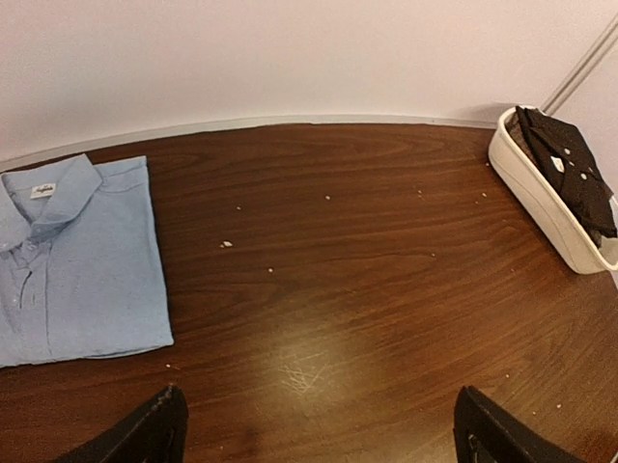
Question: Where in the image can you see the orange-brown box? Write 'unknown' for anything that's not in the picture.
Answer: unknown

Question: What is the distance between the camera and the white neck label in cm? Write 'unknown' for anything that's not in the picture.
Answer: ~27.8 cm

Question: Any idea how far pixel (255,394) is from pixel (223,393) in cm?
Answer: ~3.0 cm

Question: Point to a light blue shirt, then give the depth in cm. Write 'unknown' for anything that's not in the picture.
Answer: (88,280), 25.9 cm

